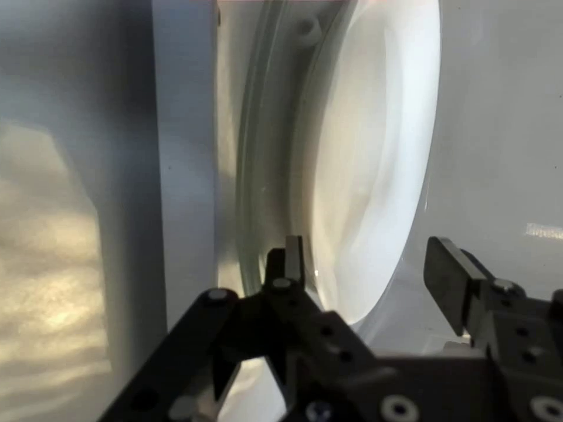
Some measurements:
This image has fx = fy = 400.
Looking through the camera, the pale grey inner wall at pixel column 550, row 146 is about 0.315 metres away.
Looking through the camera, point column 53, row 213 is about 0.133 metres away.
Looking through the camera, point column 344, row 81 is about 0.184 metres away.
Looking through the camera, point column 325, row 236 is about 0.194 metres away.
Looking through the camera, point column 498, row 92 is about 0.324 metres away.
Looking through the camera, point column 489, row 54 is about 0.319 metres away.
